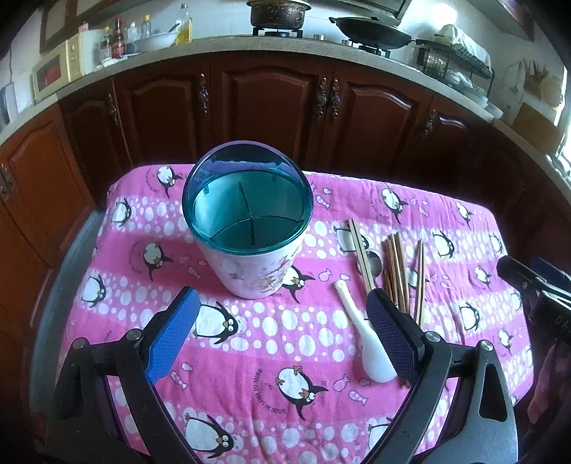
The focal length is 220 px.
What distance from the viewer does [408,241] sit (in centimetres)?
33.1

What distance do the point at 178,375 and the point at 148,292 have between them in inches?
4.50

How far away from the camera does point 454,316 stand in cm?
24.1

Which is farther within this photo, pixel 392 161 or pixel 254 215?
pixel 392 161

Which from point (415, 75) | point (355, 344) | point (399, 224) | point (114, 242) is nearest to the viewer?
point (355, 344)

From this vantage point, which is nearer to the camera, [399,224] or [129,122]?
[399,224]

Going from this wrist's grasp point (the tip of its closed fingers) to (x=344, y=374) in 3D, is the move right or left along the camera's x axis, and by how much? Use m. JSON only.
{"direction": "right", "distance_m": 0.069}

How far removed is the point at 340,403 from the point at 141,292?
273 mm

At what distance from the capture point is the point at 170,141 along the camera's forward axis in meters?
0.724

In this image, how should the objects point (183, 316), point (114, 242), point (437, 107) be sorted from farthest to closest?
point (437, 107), point (114, 242), point (183, 316)

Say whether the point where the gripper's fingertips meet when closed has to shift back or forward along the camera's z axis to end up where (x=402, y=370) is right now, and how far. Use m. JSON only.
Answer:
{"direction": "back", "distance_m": 0.064}

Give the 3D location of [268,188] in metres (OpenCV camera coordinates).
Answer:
(-0.015, -0.050, 0.241)

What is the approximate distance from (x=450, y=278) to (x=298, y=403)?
1.015 feet

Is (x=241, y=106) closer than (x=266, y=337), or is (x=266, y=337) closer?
(x=266, y=337)

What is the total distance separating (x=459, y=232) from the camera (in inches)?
13.13

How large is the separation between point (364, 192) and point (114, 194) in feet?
1.512

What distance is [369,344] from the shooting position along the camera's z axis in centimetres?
21.6

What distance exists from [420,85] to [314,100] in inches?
15.89

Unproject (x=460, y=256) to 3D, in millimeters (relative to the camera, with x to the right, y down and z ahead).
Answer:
(338, 43, 316)

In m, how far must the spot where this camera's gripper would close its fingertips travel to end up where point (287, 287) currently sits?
0.143

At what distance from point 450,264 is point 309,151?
63.3cm

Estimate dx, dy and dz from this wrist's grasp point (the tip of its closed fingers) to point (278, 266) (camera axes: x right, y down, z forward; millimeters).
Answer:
(-4, -5, 67)

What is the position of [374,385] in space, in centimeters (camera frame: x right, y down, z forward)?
(10.3, 17.0, 18.7)

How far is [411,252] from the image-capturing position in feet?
1.047

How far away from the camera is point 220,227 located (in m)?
0.231

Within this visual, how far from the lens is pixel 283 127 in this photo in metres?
0.713

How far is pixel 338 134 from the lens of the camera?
2.379 ft
